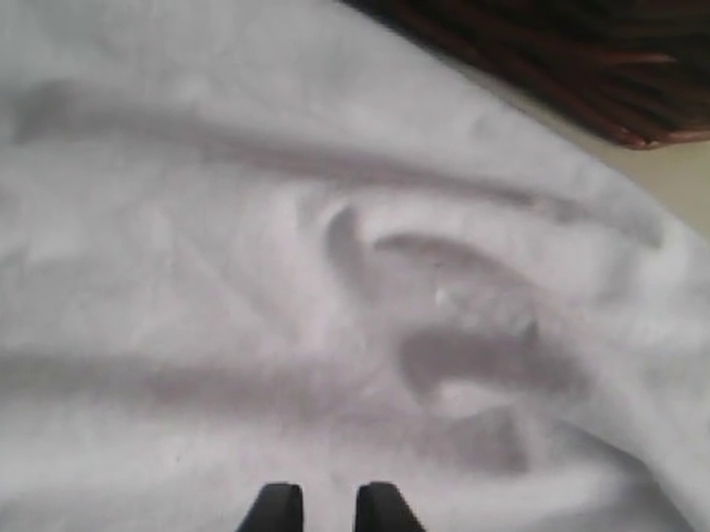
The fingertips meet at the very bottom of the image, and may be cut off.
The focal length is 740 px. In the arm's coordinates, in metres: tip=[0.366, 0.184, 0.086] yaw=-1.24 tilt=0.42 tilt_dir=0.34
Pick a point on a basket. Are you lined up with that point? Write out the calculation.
Basket: pixel (653, 74)
Spot straight below the gripper: (319, 463)
Gap right in the image ≈ 0.088 m
Gap up in the image ≈ 0.109 m
Image right, in the arm's axes = (cos(yaw), sin(yaw)) = (cos(-1.24), sin(-1.24)) = (0.325, -0.946)
Image up, in the arm's axes = (-sin(yaw), cos(yaw)) = (0.946, 0.325)
Move = gap right × image right + gap up × image up = 0.088 × (0.325, -0.946) + 0.109 × (0.946, 0.325) = (0.132, -0.048) m
Goal = tip + move = (0.366, 0.184) + (0.132, -0.048) = (0.498, 0.136) m
Distance to move = √(0.132² + (-0.048)²) = 0.140 m
Lined up (within 0.02 m)? 0.140 ≥ 0.02, so no
